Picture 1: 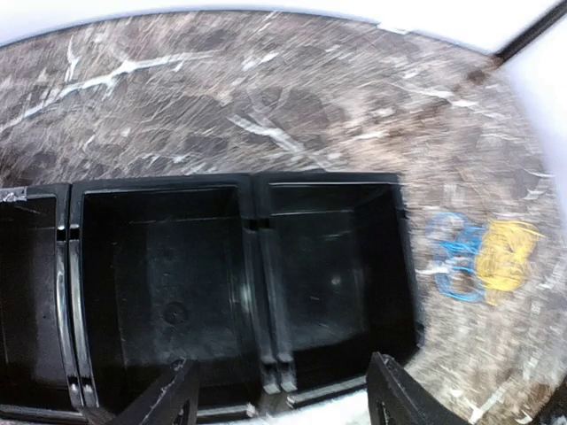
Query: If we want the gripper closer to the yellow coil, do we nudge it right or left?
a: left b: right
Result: b
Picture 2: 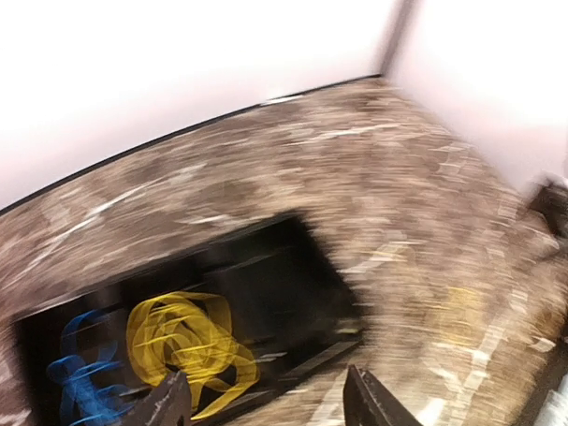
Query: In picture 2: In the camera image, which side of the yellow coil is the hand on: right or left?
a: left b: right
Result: b
